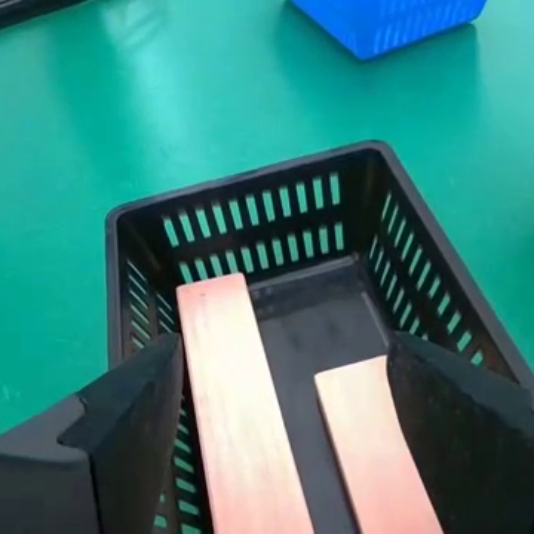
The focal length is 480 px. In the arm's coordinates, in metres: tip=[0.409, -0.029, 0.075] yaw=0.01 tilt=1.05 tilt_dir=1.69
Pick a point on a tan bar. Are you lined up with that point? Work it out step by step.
Tan bar: pixel (235, 408)
Spot straight below the gripper: (309, 455)
Gap right in the picture ≈ -0.023 m
Gap up in the picture ≈ 0.011 m
Picture right, in the arm's axes = (cos(yaw), sin(yaw)) = (cos(0.01), sin(0.01)) = (1.000, 0.010)
Picture up, in the arm's axes = (-sin(yaw), cos(yaw)) = (-0.010, 1.000)
Move = gap right * picture right + gap up * picture up = -0.023 * (1.000, 0.010) + 0.011 * (-0.010, 1.000) = (-0.023, 0.011) m
Goal = tip + move = (0.409, -0.029) + (-0.023, 0.011) = (0.386, -0.018) m
Length of the move = sqrt((-0.023)^2 + 0.011^2) = 0.025 m
Lined up (within 0.02 m)? 0.025 >= 0.02, so no
